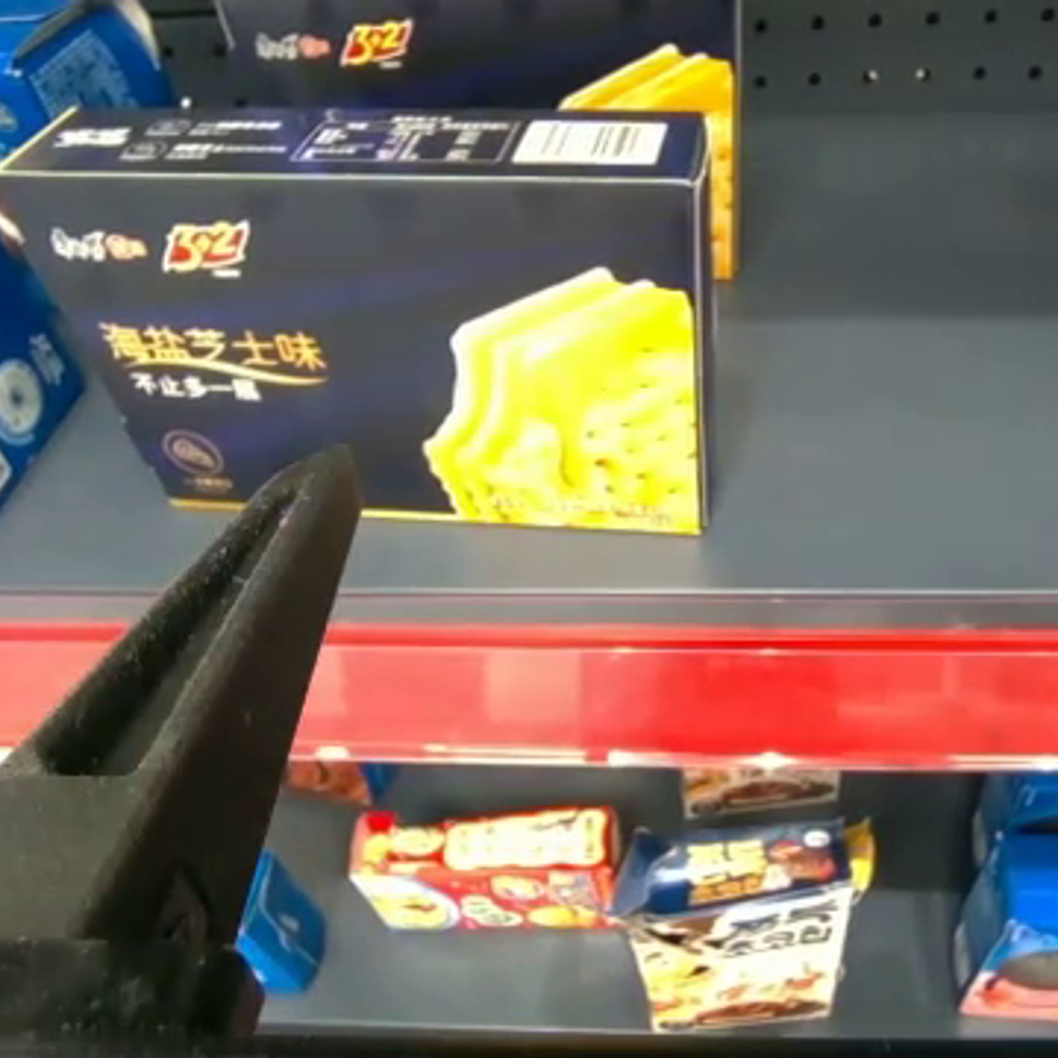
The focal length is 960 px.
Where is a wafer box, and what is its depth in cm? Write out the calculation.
Position in the image: (377, 310)
Endpoints: (69, 321), (709, 321)
Span in pixels = 709 - 69 = 640 px
Physical span ~ 15.8 cm
Depth = focal length * physical span / span in pixels = 960 * 15.8 / 640 = 23.7 cm
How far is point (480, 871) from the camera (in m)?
0.551
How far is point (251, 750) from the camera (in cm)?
9.3
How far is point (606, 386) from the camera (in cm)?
23.2
